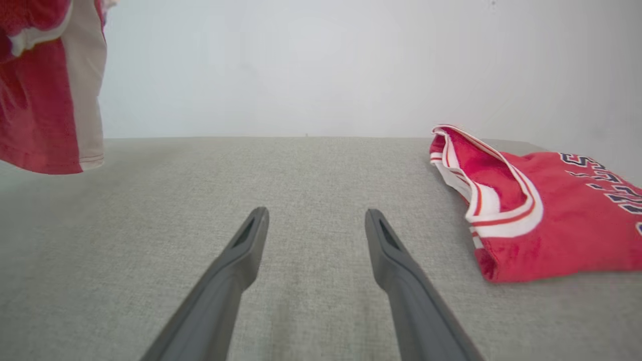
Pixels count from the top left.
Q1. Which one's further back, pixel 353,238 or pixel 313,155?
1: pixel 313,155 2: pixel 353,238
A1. 1

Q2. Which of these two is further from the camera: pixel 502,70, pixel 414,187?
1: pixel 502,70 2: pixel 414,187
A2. 1

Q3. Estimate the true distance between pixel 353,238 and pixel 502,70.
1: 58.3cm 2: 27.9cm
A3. 1

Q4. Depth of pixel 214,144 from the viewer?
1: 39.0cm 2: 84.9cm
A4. 1

